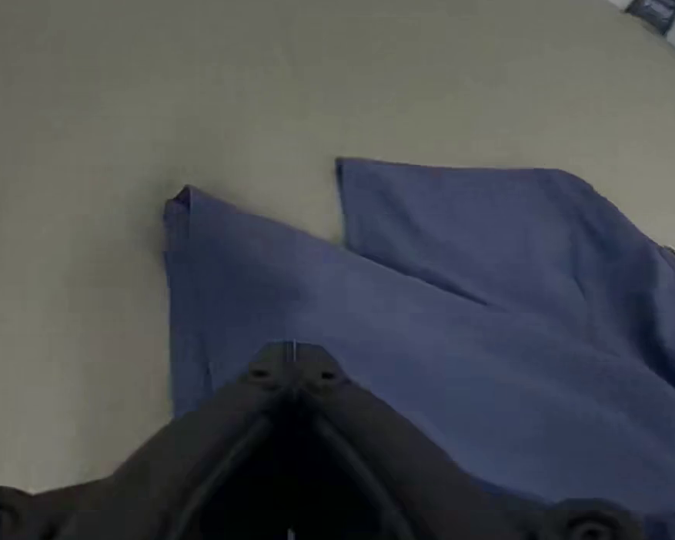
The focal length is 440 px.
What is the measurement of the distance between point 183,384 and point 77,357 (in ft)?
0.186

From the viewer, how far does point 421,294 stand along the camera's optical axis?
263mm

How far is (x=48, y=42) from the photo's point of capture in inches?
9.94

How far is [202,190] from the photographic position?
25.0 centimetres

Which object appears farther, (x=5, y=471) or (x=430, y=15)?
(x=430, y=15)

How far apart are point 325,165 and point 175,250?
4.73 inches

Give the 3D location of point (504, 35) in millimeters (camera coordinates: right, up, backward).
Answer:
(220, 285, -473)

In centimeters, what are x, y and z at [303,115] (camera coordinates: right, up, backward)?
(-2.4, 11.3, -30.6)

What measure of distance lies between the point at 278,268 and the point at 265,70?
0.560 feet

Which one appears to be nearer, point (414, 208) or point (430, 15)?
point (414, 208)

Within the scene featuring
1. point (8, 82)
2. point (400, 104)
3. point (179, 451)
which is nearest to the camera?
point (179, 451)

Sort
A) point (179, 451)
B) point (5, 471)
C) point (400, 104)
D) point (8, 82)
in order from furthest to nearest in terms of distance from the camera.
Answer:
point (400, 104) > point (8, 82) > point (5, 471) > point (179, 451)

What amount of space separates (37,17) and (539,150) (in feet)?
1.560

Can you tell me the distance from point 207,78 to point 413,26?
0.246 metres

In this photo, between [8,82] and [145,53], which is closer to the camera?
[8,82]

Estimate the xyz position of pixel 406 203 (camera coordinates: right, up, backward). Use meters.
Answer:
(0.049, 0.045, -0.301)

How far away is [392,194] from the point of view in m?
0.300

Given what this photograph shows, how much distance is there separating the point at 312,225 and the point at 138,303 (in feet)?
0.377

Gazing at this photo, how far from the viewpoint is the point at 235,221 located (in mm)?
249

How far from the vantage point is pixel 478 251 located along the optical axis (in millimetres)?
302

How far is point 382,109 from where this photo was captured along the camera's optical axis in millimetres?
337

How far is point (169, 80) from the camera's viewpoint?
0.278 metres

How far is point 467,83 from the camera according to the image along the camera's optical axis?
1.295ft
